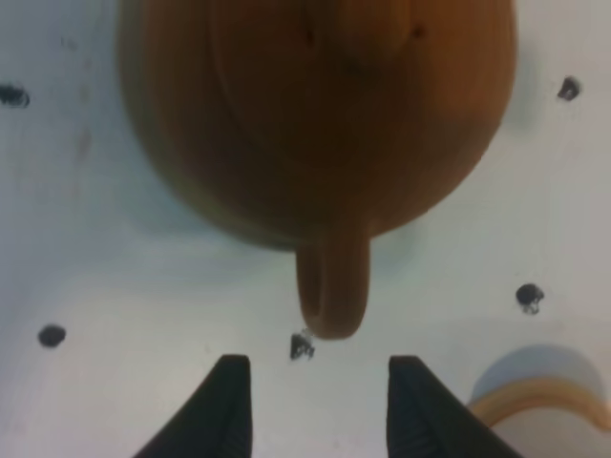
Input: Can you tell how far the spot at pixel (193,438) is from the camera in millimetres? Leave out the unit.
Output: 87
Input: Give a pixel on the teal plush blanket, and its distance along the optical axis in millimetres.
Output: not visible
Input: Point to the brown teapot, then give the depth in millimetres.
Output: (315,114), 114 millimeters
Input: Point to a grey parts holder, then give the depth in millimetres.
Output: no grey parts holder in this image
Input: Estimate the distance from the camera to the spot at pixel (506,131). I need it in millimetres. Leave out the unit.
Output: 190
